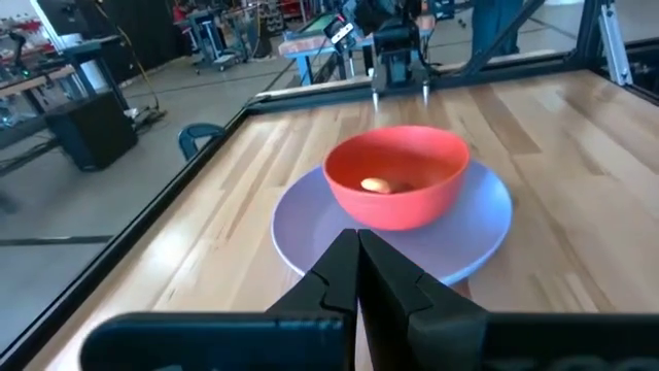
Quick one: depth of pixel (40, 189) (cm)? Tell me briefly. In this image, the depth of pixel (40, 189) is roughly 293.9 cm.
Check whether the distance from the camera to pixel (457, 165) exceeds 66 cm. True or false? False.
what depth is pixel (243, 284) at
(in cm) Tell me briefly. The distance between the lens and pixel (243, 284) is 34.9 cm.
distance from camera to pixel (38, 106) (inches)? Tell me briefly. Pixel (38, 106) sits 120.6 in from the camera.
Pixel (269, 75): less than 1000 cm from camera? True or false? True.
